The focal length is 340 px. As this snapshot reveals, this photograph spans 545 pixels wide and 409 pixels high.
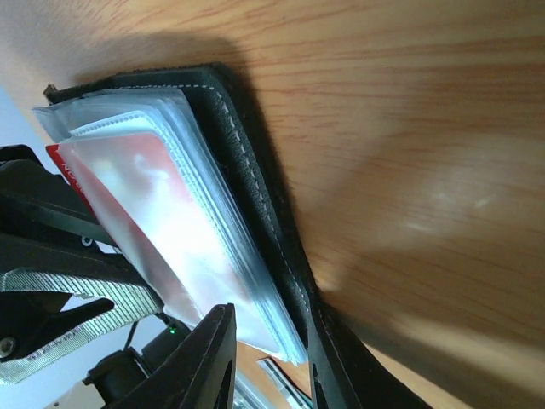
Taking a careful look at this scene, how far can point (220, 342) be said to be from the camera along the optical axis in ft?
0.248

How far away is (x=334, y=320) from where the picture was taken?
3.13 inches

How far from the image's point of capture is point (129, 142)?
0.259 feet

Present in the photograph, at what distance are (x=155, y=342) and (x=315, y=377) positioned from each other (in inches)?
18.63

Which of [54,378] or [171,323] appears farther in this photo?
[54,378]

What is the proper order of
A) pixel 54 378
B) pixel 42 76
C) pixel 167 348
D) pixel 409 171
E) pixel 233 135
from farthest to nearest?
pixel 54 378
pixel 167 348
pixel 42 76
pixel 233 135
pixel 409 171

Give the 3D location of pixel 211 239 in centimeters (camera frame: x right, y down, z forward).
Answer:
(-1.5, 0.9, 8.4)

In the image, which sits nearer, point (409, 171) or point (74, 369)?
point (409, 171)

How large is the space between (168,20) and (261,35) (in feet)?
0.091

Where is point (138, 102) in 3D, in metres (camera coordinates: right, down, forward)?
(-0.028, -0.021, 0.071)

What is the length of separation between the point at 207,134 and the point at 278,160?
0.017 m

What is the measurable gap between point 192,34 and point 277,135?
0.026m

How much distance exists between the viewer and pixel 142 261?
113 mm

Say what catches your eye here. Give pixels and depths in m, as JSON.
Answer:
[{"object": "black cover", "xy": [247, 170], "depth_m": 0.071}, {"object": "red card", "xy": [145, 188], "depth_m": 0.089}]

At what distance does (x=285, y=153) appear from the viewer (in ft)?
0.213

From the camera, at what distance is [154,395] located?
5.2cm

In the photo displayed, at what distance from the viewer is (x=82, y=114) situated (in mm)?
97

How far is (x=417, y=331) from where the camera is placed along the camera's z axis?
0.219 feet
